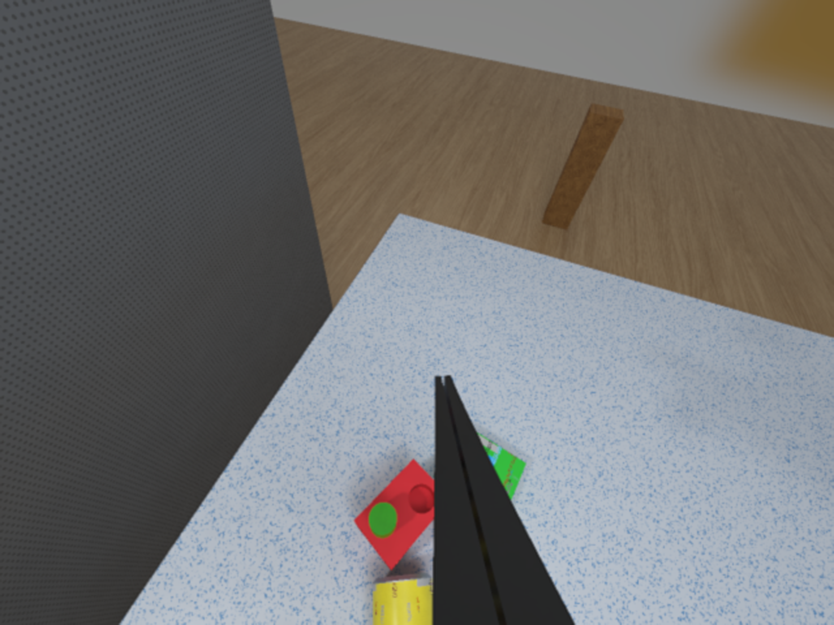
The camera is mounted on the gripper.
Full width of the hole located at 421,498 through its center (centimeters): 3.1
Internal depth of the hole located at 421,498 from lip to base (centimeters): 1.9
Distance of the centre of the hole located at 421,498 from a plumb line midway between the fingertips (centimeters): 3.1
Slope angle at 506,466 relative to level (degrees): 0
